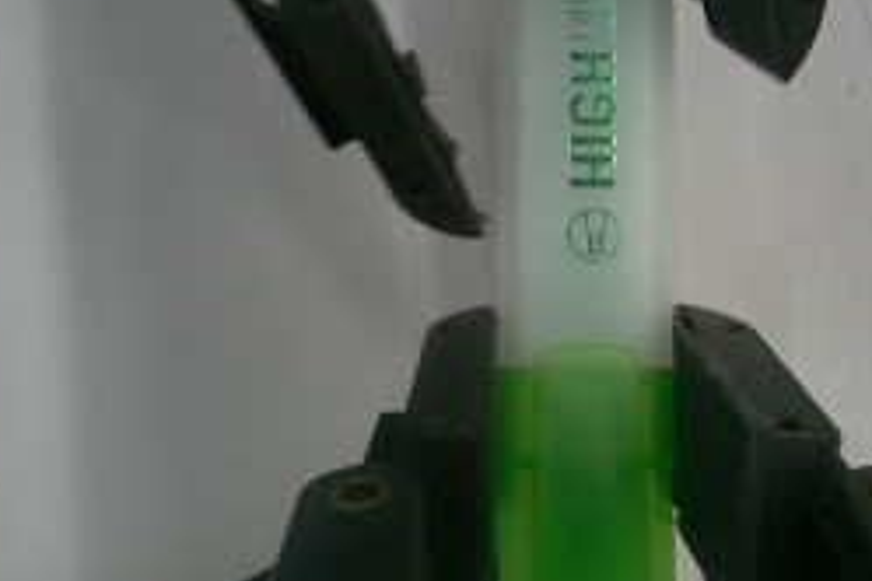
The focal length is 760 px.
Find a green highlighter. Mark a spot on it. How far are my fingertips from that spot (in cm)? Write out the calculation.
Where the fingertips would meet: pixel (577, 372), depth ≈ 11.2 cm
Green highlighter: pixel (583, 418), depth ≈ 8.2 cm
Forward = object depth - fingertip depth = 8.2 - 11.2 = -3.0 cm
Right of the fingertips ≈ -0.2 cm
Down from the fingertips ≈ 0.3 cm
Total distance = √(forward² + right² + down²) = √((-3.0)² + (-0.2)² + 0.3²) = 3.0 cm
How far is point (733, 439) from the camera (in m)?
0.074
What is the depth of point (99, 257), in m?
0.158
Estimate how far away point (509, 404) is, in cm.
8.3
